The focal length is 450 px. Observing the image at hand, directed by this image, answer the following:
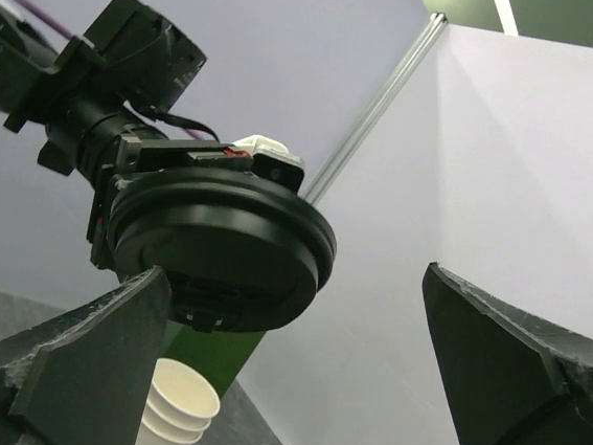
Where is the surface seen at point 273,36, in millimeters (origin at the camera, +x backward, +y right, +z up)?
(-855, -43, 352)

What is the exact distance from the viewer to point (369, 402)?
0.80m

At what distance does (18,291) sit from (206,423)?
1.569 ft

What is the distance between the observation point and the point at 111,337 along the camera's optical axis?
104 millimetres

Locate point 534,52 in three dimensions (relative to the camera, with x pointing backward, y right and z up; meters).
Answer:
(-0.853, 0.454, 0.323)

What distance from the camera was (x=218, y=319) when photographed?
0.616ft

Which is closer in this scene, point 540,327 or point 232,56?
point 540,327

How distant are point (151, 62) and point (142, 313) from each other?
227 millimetres

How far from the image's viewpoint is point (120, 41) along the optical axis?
0.30 metres

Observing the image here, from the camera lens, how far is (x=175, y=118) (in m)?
0.33

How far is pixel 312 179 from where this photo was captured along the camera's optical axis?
3.465ft

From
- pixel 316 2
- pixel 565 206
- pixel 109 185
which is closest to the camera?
pixel 109 185

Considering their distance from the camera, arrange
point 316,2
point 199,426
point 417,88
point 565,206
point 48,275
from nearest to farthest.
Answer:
1. point 199,426
2. point 565,206
3. point 48,275
4. point 316,2
5. point 417,88

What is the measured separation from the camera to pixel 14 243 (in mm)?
752

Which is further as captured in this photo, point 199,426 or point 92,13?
point 92,13

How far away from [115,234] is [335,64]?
0.88m

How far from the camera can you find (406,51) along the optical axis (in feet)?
3.47

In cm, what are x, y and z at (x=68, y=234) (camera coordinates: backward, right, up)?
(-79.5, -40.1, -2.0)

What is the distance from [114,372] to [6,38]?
29.9 centimetres

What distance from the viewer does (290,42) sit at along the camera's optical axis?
88.0 cm

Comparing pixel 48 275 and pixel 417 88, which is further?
pixel 417 88

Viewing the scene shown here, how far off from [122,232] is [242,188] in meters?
0.05

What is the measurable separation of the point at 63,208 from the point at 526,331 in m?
0.82
